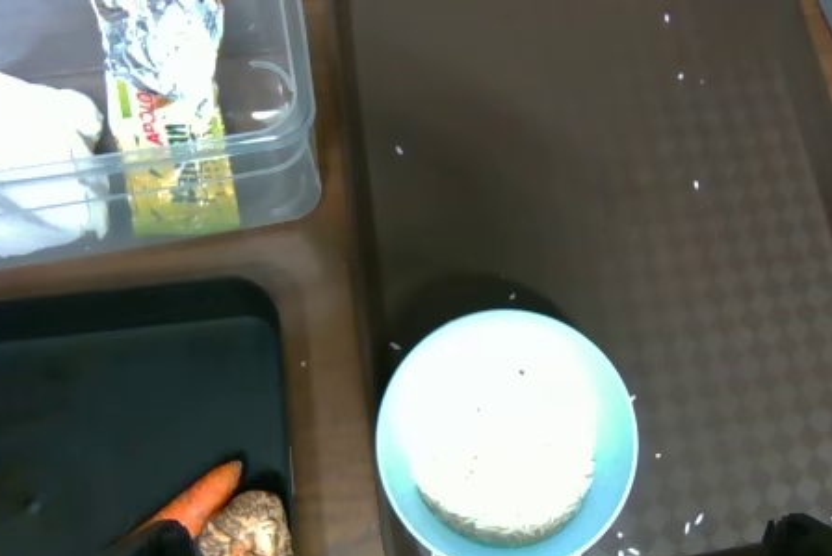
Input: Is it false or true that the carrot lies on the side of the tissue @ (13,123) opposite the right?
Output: False.
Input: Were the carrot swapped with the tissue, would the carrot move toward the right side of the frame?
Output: No.
